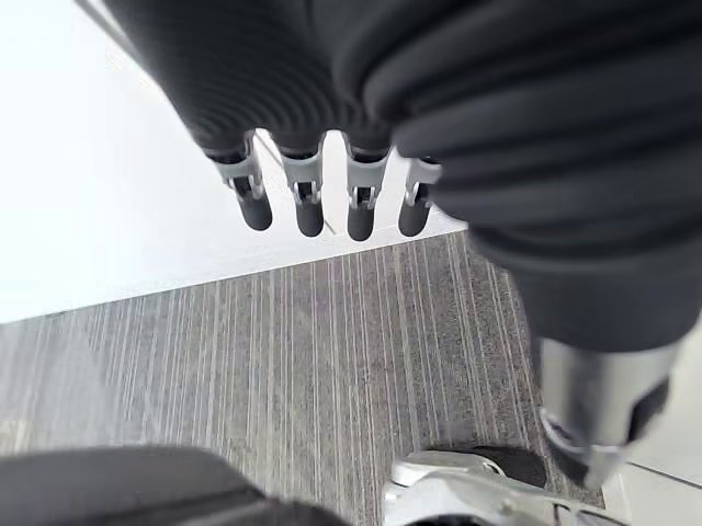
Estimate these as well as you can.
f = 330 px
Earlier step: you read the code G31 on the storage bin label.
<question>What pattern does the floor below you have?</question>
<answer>Thin, light and dark stripes</answer>
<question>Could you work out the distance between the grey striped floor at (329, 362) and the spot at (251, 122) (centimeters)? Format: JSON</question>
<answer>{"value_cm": 63.8}</answer>
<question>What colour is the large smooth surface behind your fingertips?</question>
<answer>White</answer>
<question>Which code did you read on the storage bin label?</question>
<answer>The code on the storage bin label was G31.</answer>
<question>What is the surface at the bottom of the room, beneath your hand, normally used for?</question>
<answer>It is a floor, normally used for walking and standing on.</answer>
